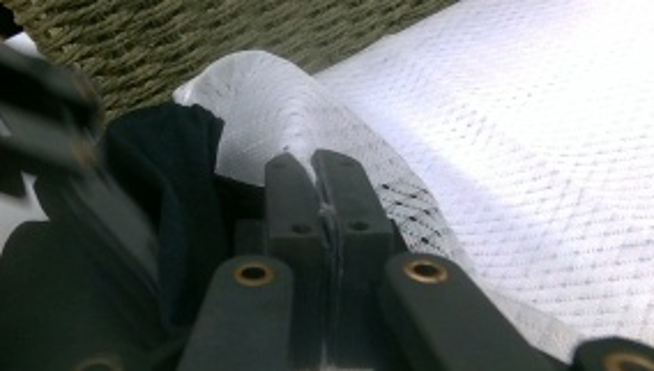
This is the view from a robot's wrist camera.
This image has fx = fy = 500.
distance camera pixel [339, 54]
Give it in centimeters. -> 30.6 cm
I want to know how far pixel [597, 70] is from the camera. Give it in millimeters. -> 267 mm
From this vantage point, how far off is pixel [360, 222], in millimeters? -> 85 mm
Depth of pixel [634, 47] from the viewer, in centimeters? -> 27.2 cm
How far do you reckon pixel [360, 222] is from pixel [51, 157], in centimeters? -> 9.1 cm
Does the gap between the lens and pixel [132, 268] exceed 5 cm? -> yes
